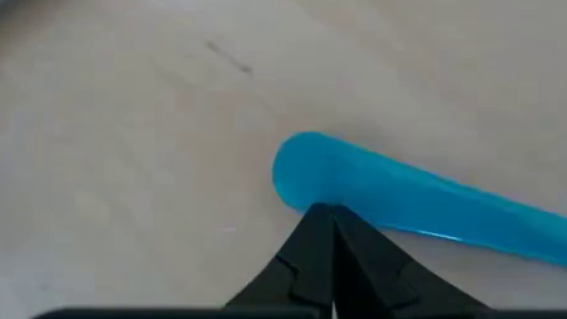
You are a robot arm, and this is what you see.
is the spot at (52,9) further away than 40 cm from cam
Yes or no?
No.

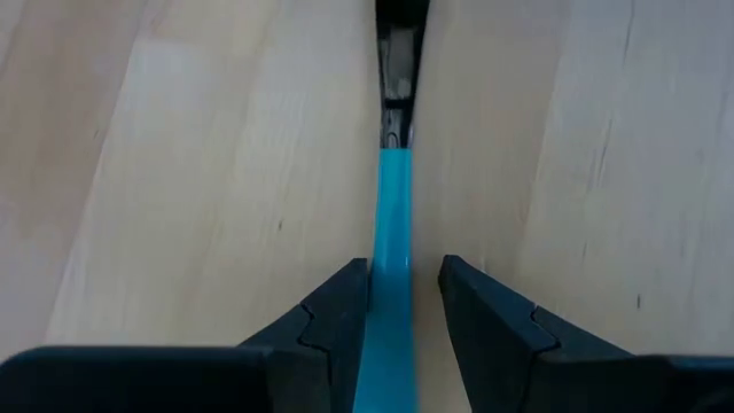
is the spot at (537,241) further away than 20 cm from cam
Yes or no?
No.

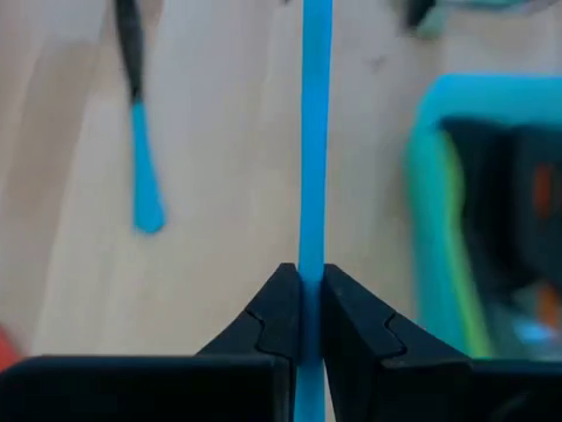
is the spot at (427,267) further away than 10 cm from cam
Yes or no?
Yes.

